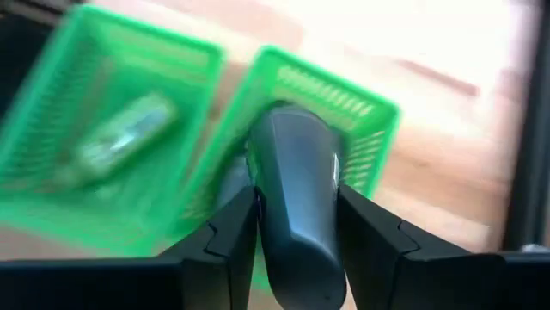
Estimate the distance from the camera to the grey tube at pixel 296,194. 8.6 centimeters
Kindly provide the distance between the grey tube at pixel 296,194 and the spot at pixel 43,227. 16.8 centimeters
need distance the green mini bottle at pixel 120,137 to the spot at pixel 319,279 18.9 centimeters
Depth of the spot at pixel 217,186 from the viewer? 20.0 centimeters
